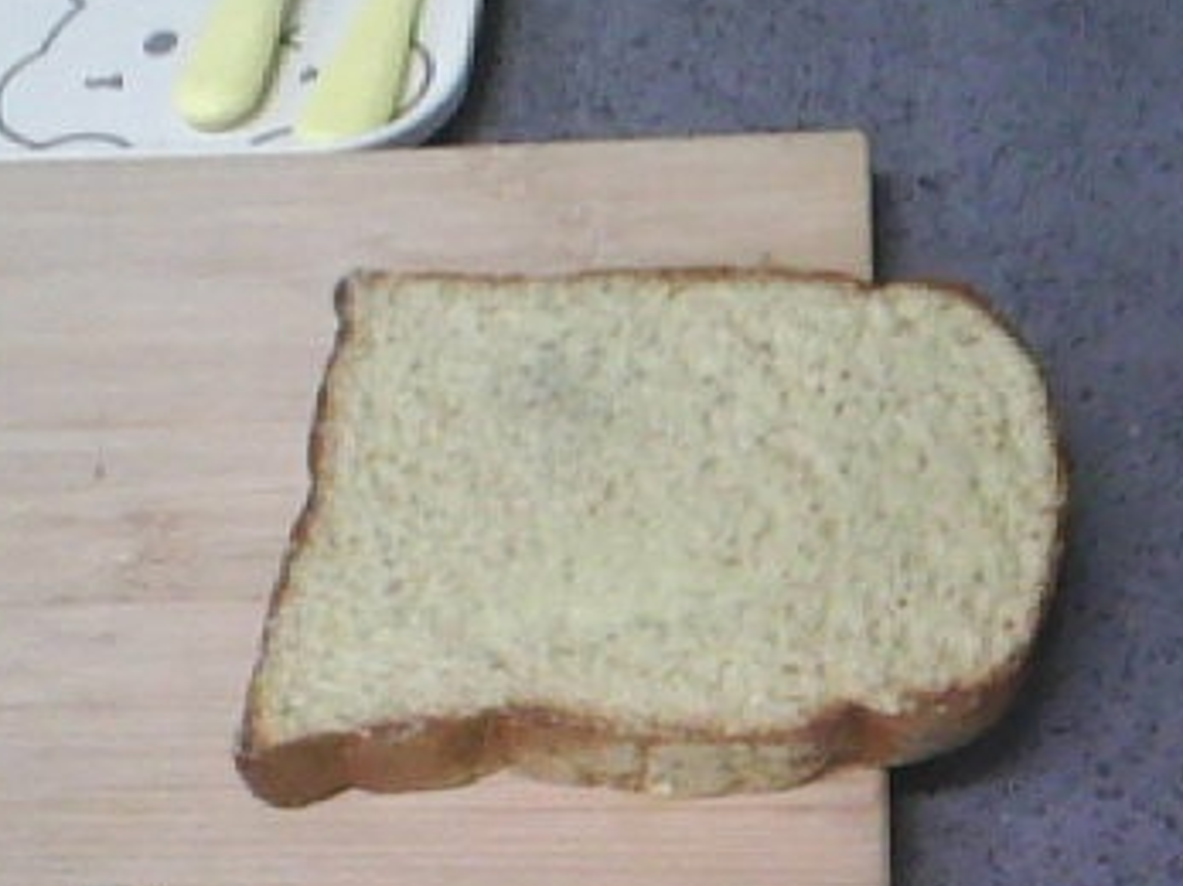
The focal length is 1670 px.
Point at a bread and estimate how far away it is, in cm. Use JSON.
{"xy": [642, 529], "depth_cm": 30.4}
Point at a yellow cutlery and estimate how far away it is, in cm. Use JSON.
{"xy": [356, 90], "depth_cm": 42.3}
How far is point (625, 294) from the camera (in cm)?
33.9
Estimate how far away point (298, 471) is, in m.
0.344
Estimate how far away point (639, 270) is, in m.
0.369
